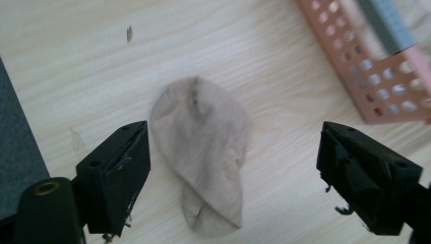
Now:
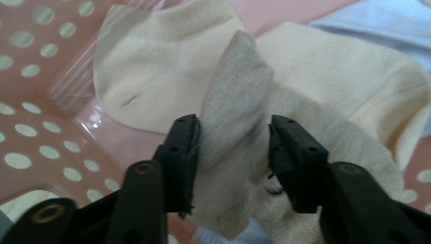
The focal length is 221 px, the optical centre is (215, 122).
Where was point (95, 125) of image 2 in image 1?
out of view
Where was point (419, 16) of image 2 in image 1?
out of view
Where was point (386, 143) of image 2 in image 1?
out of view
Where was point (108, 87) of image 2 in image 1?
out of view
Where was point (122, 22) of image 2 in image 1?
out of view
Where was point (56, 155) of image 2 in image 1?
out of view
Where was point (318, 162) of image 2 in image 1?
on the gripper
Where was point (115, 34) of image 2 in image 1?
out of view
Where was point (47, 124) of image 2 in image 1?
out of view
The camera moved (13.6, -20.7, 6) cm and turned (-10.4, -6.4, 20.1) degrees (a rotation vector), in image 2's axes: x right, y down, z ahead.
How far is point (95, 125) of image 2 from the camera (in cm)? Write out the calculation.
Match in image 1: out of view, so can't triangulate
Depth by eye ≈ 13.9 cm
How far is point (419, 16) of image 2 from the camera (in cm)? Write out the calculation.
Match in image 1: out of view, so can't triangulate
Depth by eye ≈ 12.7 cm
